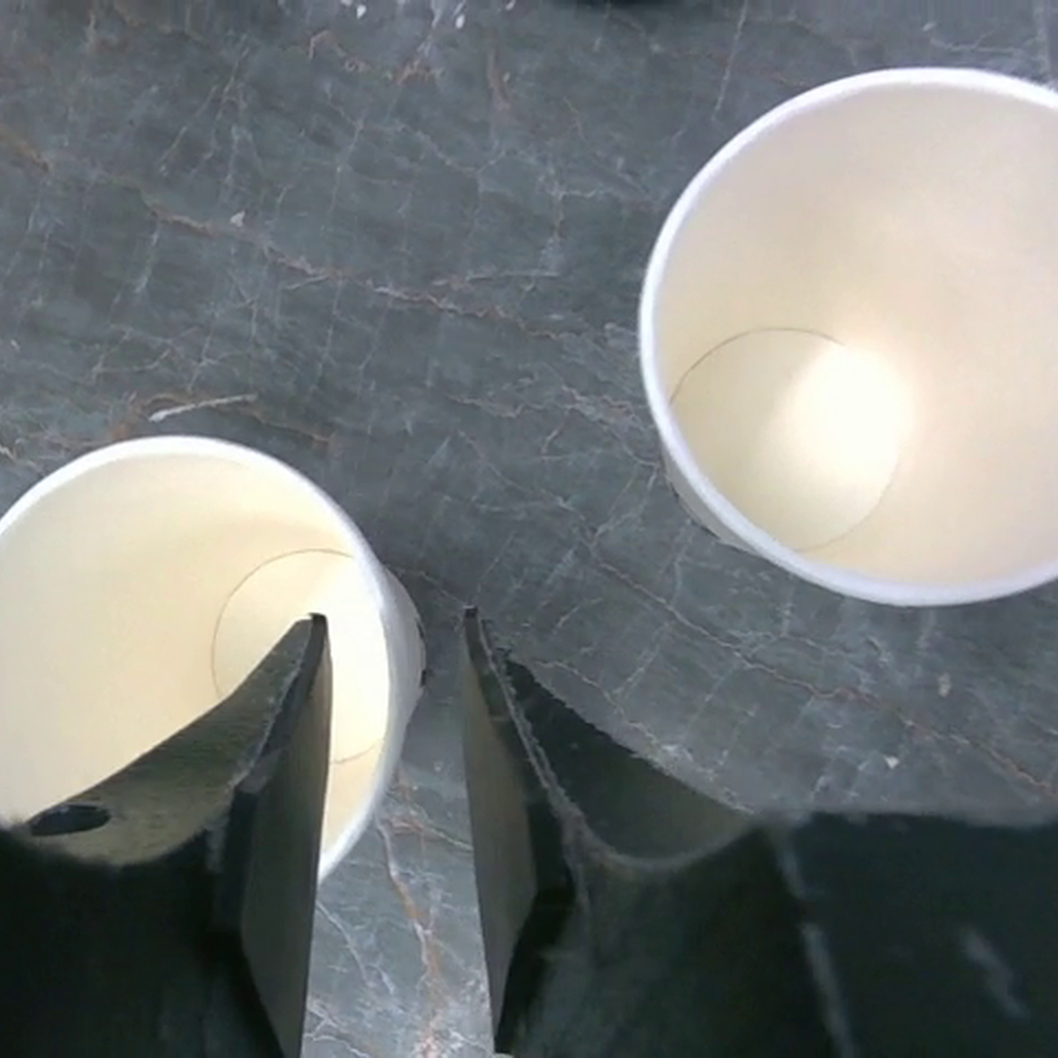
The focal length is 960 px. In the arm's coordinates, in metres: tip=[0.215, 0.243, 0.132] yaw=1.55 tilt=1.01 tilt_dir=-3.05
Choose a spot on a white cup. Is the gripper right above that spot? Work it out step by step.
White cup: at (933, 314)
Where the gripper would land: (472, 639)
Gap right in the image ≈ 0.108 m
Gap up in the image ≈ 0.072 m
Image right, in the arm's axes = (cos(yaw), sin(yaw)) = (cos(1.55), sin(1.55)) = (0.021, 1.000)
Image up, in the arm's axes = (-sin(yaw), cos(yaw)) = (-1.000, 0.021)
Move = gap right × image right + gap up × image up = 0.108 × (0.021, 1.000) + 0.072 × (-1.000, 0.021) = (-0.070, 0.110) m
Target = tip + move = (0.215, 0.243) + (-0.070, 0.110) = (0.145, 0.353) m
Length of the move = √((-0.070)² + 0.110²) = 0.130 m
Lined up (within 0.02 m)? 0.130 ≥ 0.02, so no
